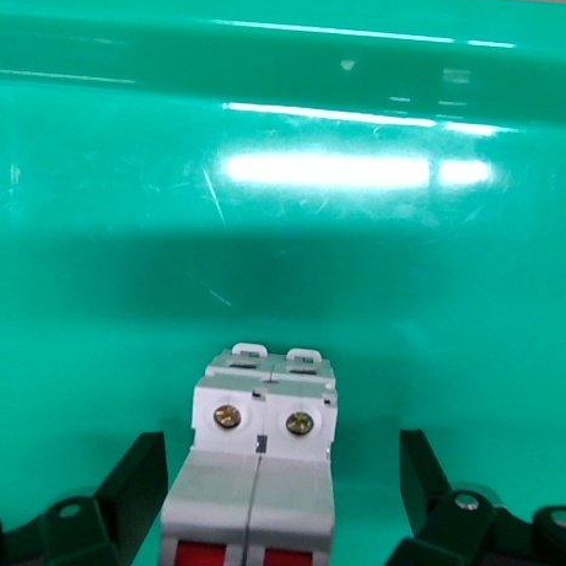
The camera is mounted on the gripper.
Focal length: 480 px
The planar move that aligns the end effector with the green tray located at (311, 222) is 1.0 centimetres right and 7.7 centimetres up.
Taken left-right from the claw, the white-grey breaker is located 0.3 centimetres left.
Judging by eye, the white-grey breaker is 11.5 centimetres from the camera.
